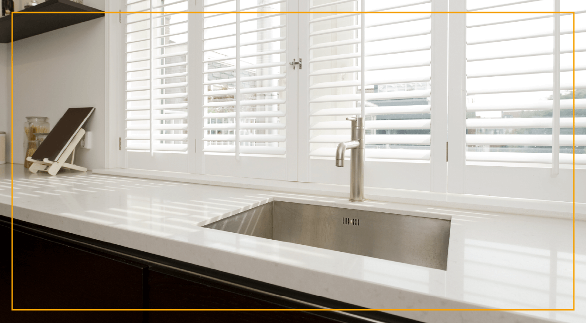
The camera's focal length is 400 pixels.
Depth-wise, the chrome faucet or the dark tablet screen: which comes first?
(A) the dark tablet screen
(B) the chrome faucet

B

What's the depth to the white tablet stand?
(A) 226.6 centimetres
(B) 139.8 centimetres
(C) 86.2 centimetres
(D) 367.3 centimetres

B

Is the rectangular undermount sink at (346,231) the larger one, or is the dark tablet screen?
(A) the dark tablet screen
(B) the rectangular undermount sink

B

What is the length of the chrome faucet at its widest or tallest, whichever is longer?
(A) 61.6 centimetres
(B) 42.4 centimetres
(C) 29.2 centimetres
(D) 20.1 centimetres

D

